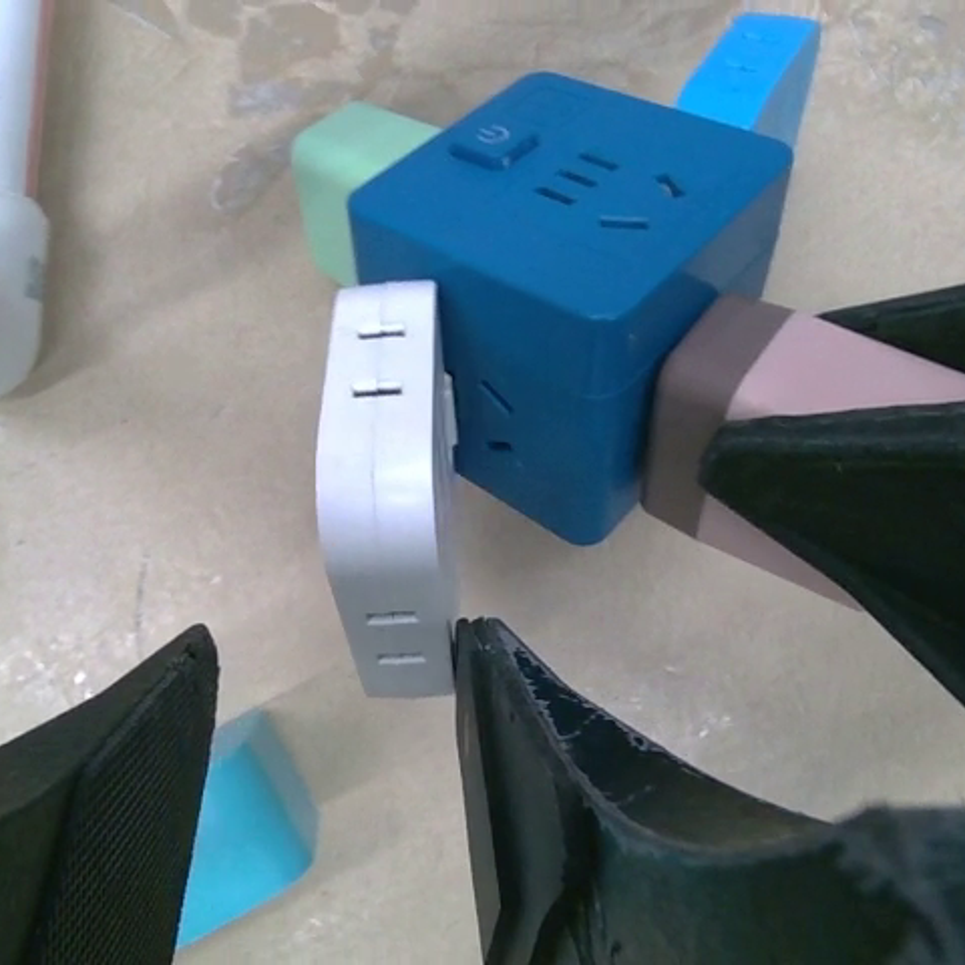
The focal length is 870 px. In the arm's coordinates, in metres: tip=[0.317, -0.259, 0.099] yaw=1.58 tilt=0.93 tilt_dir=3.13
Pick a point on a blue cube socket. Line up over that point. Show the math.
Blue cube socket: at (584, 210)
Where the gripper would land: (347, 631)
Gap right in the image: about 0.039 m
Gap up in the image: about 0.070 m
Image right, in the arm's axes = (cos(yaw), sin(yaw)) = (cos(1.58), sin(1.58)) = (-0.009, 1.000)
Image up, in the arm's axes = (-sin(yaw), cos(yaw)) = (-1.000, -0.009)
Move = gap right * image right + gap up * image up = 0.039 * (-0.009, 1.000) + 0.070 * (-1.000, -0.009) = (-0.070, 0.038) m
Target = tip + move = (0.317, -0.259) + (-0.070, 0.038) = (0.247, -0.221) m
Distance to move = sqrt((-0.070)^2 + 0.038^2) = 0.080 m
Lined up before the move (within 0.02 m)? 0.080 >= 0.02, so no
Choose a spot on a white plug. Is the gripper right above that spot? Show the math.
White plug: at (389, 421)
Where the gripper would land: (347, 631)
Gap right in the image: about 0.005 m
Gap up in the image: about 0.032 m
Image right, in the arm's axes = (cos(yaw), sin(yaw)) = (cos(1.58), sin(1.58)) = (-0.009, 1.000)
Image up, in the arm's axes = (-sin(yaw), cos(yaw)) = (-1.000, -0.009)
Move = gap right * image right + gap up * image up = 0.005 * (-0.009, 1.000) + 0.032 * (-1.000, -0.009) = (-0.032, 0.005) m
Target = tip + move = (0.317, -0.259) + (-0.032, 0.005) = (0.285, -0.254) m
Distance to move = sqrt((-0.032)^2 + 0.005^2) = 0.032 m
Lined up (within 0.02 m)? 0.032 >= 0.02, so no
